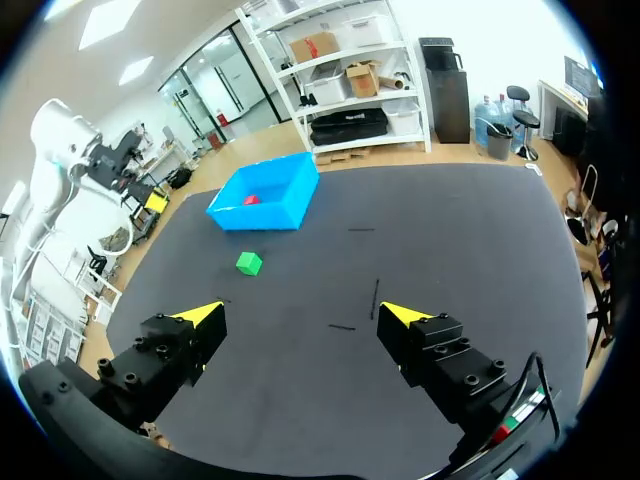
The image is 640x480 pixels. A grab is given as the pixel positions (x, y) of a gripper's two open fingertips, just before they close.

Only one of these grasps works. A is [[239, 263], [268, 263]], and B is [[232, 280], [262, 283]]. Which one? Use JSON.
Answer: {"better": "A", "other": "misses"}

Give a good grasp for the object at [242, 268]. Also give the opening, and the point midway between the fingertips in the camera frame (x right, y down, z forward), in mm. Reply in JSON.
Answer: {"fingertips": [[233, 275], [272, 256]], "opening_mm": 85, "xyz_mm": [-103, 61, 374]}

